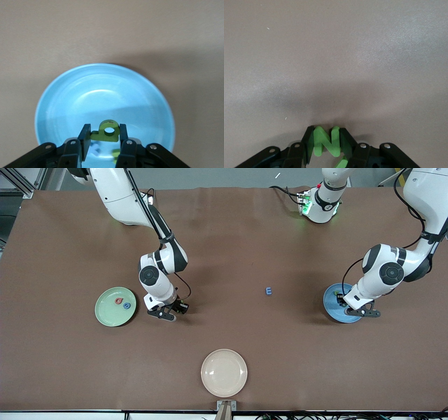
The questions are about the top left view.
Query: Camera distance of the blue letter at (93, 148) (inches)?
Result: I'd estimate 8.7in.
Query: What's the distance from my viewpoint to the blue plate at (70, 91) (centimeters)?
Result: 20.5cm or so.
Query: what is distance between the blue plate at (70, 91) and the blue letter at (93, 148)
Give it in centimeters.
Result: Estimated: 10.1cm.
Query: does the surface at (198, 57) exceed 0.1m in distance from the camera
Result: yes
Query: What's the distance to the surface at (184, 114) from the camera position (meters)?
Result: The depth is 0.201m.
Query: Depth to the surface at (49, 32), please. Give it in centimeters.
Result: Approximately 19.9cm.
